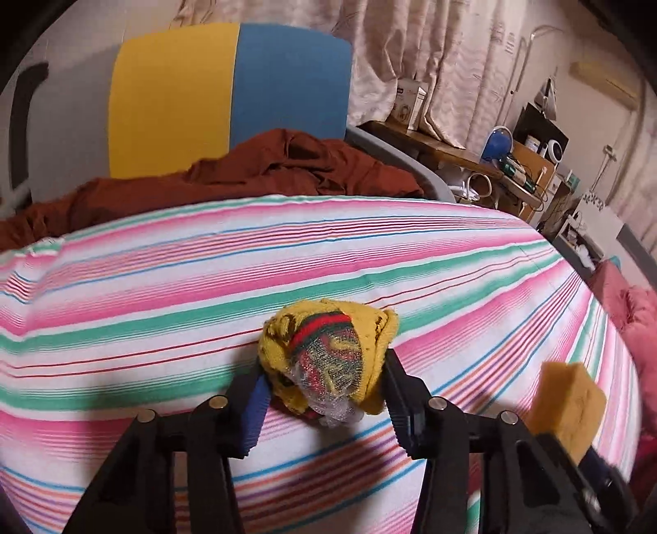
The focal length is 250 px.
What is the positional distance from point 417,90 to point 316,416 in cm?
113.4

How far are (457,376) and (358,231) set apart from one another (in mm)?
159

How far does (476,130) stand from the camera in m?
1.014

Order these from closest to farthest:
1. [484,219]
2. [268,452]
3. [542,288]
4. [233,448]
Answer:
1. [233,448]
2. [268,452]
3. [542,288]
4. [484,219]

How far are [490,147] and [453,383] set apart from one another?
177.0 centimetres

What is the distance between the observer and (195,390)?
0.111 metres

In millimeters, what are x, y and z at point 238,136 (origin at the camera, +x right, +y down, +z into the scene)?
(-253, -431, 600)

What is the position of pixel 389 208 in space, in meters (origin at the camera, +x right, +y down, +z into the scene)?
(0.078, -0.097, 0.294)

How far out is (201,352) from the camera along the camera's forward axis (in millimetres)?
127

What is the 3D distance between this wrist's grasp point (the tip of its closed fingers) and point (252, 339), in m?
0.045

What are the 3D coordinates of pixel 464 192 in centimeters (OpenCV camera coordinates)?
(52.3, -35.7, 80.6)

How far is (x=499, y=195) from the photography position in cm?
141.6

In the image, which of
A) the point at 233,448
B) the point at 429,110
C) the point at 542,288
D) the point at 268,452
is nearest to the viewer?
the point at 233,448

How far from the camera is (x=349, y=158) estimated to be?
0.476m

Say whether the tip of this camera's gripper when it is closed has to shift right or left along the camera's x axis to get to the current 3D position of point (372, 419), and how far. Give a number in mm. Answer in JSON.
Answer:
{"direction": "right", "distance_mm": 25}

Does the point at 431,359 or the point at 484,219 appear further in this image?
the point at 484,219

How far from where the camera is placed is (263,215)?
0.231 m

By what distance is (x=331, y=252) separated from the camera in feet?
0.692

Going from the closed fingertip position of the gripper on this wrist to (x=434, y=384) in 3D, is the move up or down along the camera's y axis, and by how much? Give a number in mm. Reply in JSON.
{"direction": "down", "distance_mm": 27}

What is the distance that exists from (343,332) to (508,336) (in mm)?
181

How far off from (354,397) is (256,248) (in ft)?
0.472

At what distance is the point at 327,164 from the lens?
440mm

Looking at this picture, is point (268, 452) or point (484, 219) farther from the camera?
point (484, 219)

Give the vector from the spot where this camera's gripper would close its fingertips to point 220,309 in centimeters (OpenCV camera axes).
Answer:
(-6.7, -2.0, 2.0)

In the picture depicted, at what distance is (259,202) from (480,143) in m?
1.519

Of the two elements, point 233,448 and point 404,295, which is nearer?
point 233,448

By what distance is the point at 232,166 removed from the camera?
328mm
